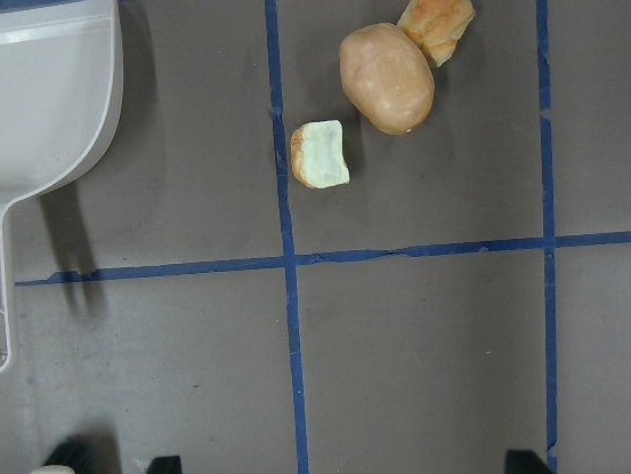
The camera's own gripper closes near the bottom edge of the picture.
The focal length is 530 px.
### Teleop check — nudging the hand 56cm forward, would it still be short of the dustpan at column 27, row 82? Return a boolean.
false

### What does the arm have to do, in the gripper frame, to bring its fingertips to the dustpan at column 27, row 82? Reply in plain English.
Using the gripper's own axes, the move from the fingertips to the dustpan at column 27, row 82 is 24.7cm left, 18.8cm up and 31.6cm forward.

